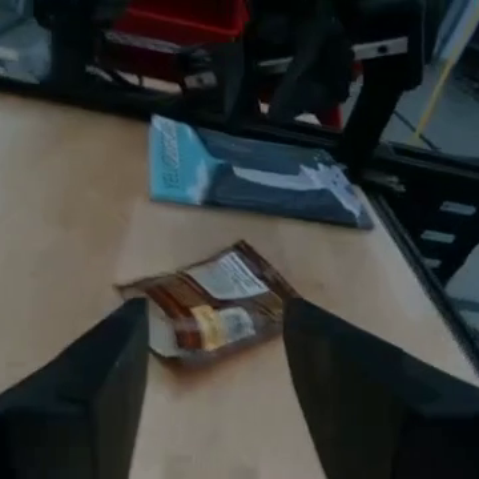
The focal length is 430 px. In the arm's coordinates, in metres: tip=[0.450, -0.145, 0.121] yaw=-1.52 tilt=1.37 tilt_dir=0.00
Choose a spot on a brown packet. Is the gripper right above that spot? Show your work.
Brown packet: pixel (218, 300)
Spot straight below the gripper: below the picture
Error right in the picture ~ 0.035 m
Error up in the picture ~ 0.121 m
Picture right, in the arm's axes = (cos(yaw), sin(yaw)) = (cos(-1.52), sin(-1.52)) = (0.051, -0.999)
Picture up, in the arm's axes = (-sin(yaw), cos(yaw)) = (0.999, 0.051)
Move = error right * picture right + error up * picture up = 0.035 * (0.051, -0.999) + 0.121 * (0.999, 0.051) = (0.123, -0.029) m
New position = tip + move = (0.450, -0.145) + (0.123, -0.029) = (0.573, -0.174) m
Length of the move = sqrt(0.123**2 + (-0.029)**2) = 0.126 m
Lined up (within 0.02 m)? 0.126 >= 0.02, so no
